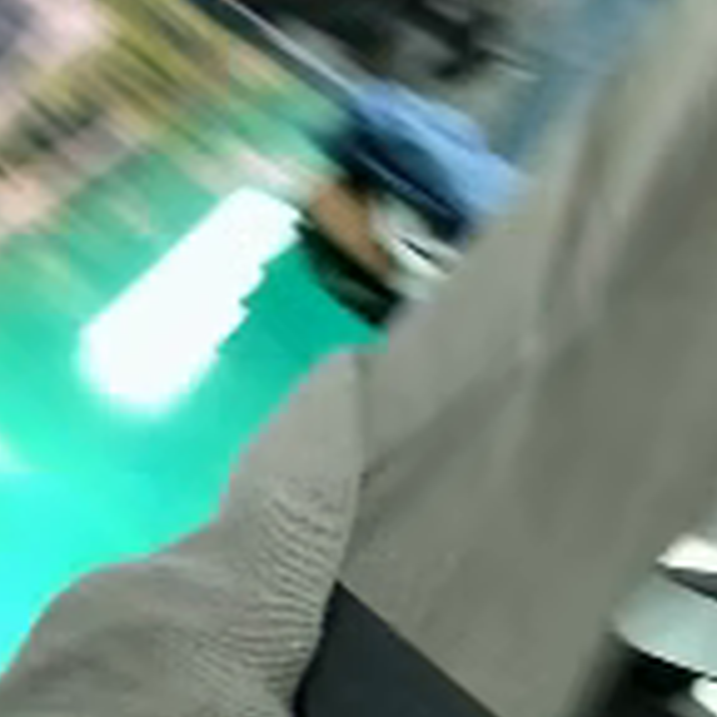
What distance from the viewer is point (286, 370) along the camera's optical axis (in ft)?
3.110

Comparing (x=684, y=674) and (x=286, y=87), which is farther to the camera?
(x=286, y=87)

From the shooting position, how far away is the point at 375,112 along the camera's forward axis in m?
0.983

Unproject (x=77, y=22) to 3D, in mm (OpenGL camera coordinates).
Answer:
(-261, 312, -1108)

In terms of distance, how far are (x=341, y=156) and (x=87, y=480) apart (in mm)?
382

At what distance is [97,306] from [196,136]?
0.838ft

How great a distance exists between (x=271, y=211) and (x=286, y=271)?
7.3 cm

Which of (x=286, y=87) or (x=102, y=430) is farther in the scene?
(x=286, y=87)

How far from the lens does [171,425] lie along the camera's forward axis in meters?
0.854

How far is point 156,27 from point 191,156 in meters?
0.185

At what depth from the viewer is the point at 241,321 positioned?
0.960m

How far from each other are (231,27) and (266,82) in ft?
0.274

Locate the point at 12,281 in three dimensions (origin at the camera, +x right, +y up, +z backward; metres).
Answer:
(-0.254, 0.057, -0.867)

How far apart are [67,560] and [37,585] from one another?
28mm

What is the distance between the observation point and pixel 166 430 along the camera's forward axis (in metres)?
0.848

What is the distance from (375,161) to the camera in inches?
39.01

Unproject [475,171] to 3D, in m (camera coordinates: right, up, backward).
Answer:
(0.093, 0.149, -0.973)

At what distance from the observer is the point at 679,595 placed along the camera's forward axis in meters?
0.746

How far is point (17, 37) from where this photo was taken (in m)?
1.052

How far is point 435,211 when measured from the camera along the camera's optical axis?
0.977m
